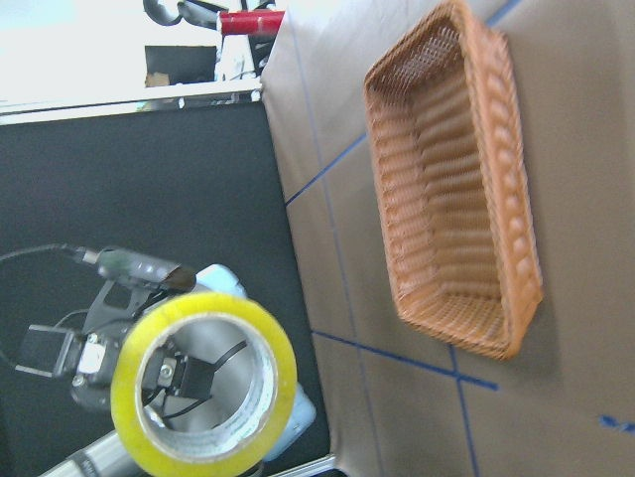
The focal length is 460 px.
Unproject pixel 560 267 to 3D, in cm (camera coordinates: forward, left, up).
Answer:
(44.3, -23.3, -3.0)

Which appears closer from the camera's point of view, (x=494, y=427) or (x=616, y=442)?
(x=616, y=442)

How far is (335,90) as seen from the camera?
35.01 inches

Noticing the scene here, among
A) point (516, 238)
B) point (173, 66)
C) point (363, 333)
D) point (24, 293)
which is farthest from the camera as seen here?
point (173, 66)

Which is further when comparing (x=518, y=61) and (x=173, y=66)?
(x=173, y=66)

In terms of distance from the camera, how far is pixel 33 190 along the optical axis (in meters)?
1.261

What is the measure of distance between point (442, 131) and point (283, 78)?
2.449ft

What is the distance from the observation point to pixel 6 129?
1.255 metres

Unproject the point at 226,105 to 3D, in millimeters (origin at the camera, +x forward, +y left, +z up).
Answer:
(1429, 286, 408)

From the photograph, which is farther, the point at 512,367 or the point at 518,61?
the point at 512,367

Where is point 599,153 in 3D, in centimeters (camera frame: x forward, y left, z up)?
(38.0, -23.3, 6.9)

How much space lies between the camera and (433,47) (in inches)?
19.76

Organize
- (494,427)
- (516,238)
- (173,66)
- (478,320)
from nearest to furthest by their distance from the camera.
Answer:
(516,238) → (478,320) → (494,427) → (173,66)

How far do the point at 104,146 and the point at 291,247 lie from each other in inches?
24.34

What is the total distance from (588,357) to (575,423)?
3.18 inches

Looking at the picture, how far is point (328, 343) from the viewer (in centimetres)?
125.9

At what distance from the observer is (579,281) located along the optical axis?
1.388 ft

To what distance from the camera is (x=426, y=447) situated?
31.32 inches

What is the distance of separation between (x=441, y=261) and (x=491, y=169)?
0.729 ft

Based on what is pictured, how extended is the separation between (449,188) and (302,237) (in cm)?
77.9

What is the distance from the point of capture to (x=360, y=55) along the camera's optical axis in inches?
30.13

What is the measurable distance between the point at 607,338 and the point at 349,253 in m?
0.606

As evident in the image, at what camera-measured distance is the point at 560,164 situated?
0.420m
